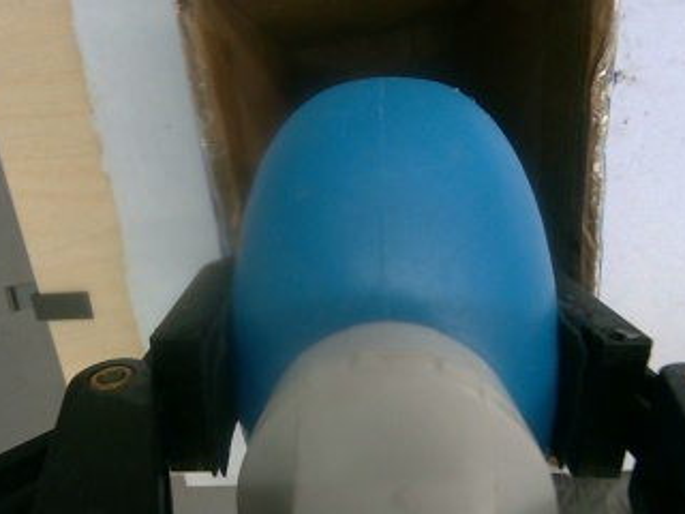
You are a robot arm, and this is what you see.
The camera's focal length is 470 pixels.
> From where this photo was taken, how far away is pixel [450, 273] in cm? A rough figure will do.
about 7 centimeters
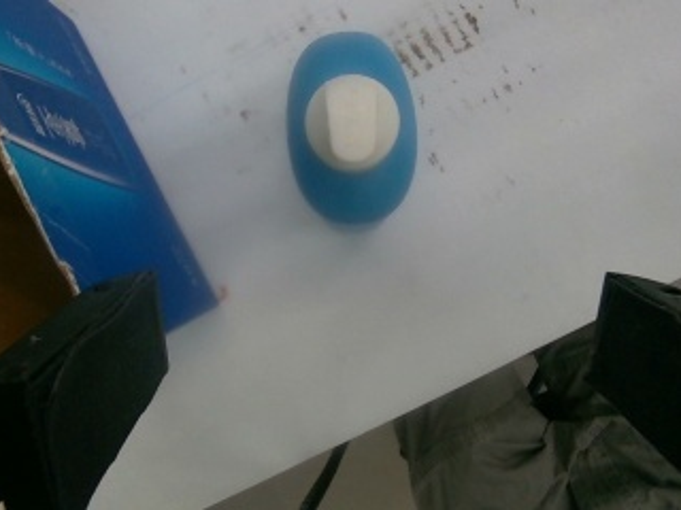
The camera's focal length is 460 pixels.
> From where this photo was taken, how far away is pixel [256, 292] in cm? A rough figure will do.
about 35 centimeters
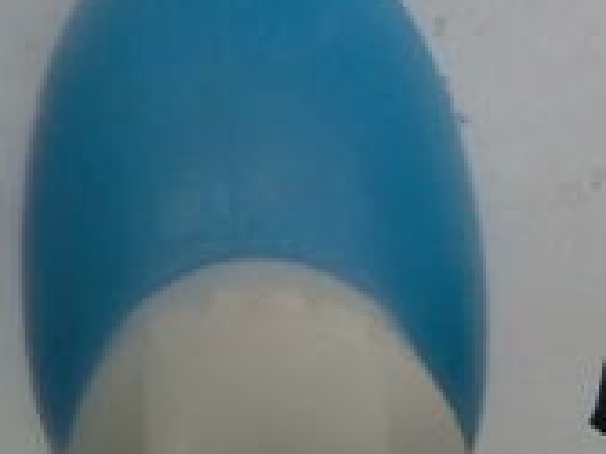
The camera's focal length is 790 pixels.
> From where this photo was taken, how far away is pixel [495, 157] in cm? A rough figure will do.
about 25 centimeters
